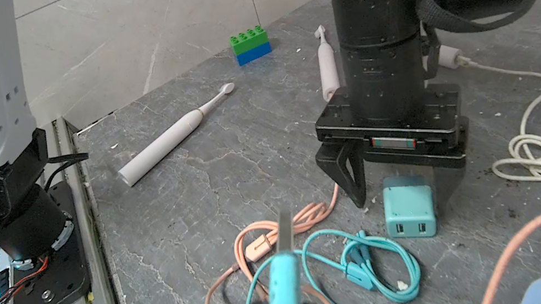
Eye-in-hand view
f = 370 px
**Sweeping your gaze from the left side of the picture, which of the teal plug or the teal adapter would you notice later?
A: the teal plug B: the teal adapter**
B

**If the teal adapter started tipping sideways toward the teal plug, which side of the teal adapter, right or left as the camera sees it, would need a brace?
A: left B: right**
A

**Which direction should the teal plug be pushed, toward the camera or away from the camera, so it ends up the same distance from the lens as the teal adapter?
A: away from the camera B: toward the camera**
A

**Adding atmospheric haze in post, where far objects fade toward gray, which of the teal plug or the teal adapter would keep more of its original color?
A: the teal adapter B: the teal plug**
B

